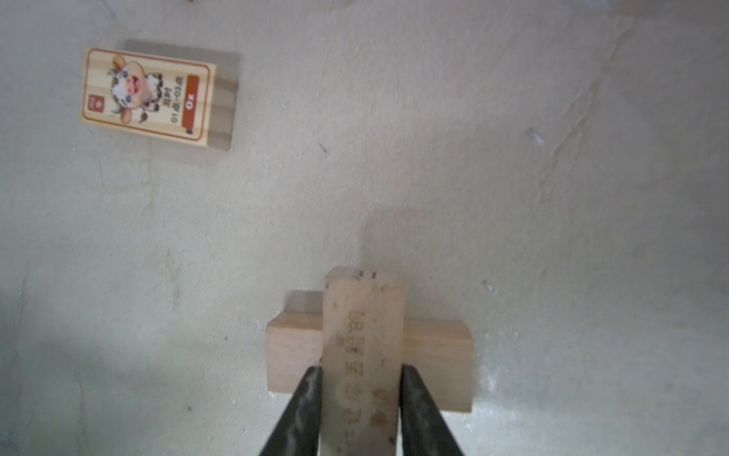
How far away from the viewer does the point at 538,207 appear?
0.344 ft

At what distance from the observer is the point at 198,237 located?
0.128 meters

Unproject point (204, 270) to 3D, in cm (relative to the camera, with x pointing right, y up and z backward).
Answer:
(-7.1, -1.8, -12.9)

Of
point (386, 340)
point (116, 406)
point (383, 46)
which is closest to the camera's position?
point (386, 340)

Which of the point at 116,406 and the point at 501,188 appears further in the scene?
the point at 116,406

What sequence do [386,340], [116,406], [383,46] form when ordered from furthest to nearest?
1. [116,406]
2. [383,46]
3. [386,340]

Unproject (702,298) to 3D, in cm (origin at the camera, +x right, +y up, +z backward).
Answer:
(11.4, -2.2, -9.9)

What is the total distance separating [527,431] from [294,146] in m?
0.138

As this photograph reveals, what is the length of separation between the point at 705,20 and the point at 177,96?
0.182 m

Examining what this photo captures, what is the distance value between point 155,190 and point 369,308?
112 millimetres

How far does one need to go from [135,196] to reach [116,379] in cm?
8.5

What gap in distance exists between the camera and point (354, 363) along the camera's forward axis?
8.8cm

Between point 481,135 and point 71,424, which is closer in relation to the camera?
point 481,135

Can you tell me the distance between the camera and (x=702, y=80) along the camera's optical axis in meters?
0.094

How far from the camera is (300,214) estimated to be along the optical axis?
0.120 m

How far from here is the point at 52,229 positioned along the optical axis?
0.141 meters

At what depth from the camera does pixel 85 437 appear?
14.8 cm

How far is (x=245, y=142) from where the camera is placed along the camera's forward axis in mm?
121

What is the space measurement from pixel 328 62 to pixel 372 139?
0.034m

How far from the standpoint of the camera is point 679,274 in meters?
0.100

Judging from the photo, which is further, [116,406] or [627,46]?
[116,406]

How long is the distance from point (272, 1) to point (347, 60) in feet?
0.129

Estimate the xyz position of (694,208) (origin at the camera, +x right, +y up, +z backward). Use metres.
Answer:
(0.110, 0.006, -0.097)
